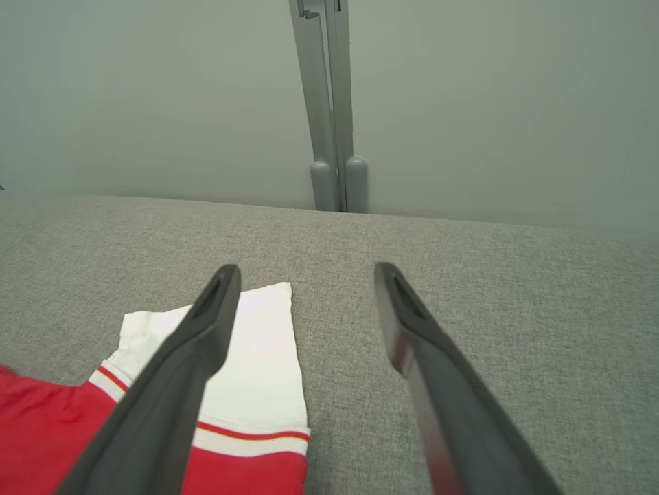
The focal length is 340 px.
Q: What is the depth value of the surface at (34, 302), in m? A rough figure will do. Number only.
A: 0.27
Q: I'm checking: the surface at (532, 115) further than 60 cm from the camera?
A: Nope.
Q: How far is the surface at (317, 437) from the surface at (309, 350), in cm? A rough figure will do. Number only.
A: 5
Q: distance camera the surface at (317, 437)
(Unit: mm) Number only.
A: 192
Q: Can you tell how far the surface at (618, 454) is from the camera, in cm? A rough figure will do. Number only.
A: 18
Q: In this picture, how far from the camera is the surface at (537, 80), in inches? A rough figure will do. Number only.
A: 16
